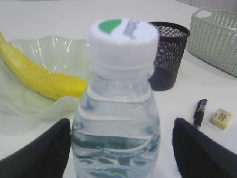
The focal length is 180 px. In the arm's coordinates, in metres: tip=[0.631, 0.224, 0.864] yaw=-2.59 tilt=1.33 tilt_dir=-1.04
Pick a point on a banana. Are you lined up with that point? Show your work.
Banana: at (37, 77)
Spot straight below the gripper: (122, 130)
Gap right in the image ~ -0.125 m
Gap up in the image ~ 0.160 m
Image right, in the arm's axes = (cos(yaw), sin(yaw)) = (cos(-2.59), sin(-2.59)) = (-0.852, -0.524)
Image up, in the arm's axes = (-sin(yaw), cos(yaw)) = (0.524, -0.852)
Move = gap right * image right + gap up * image up = -0.125 * (-0.852, -0.524) + 0.160 * (0.524, -0.852) = (0.190, -0.071) m
Target = tip + move = (0.631, 0.224) + (0.190, -0.071) = (0.821, 0.153) m
Length of the move = sqrt(0.190**2 + (-0.071)**2) = 0.203 m
Lined up (within 0.02 m)? 0.203 >= 0.02, so no
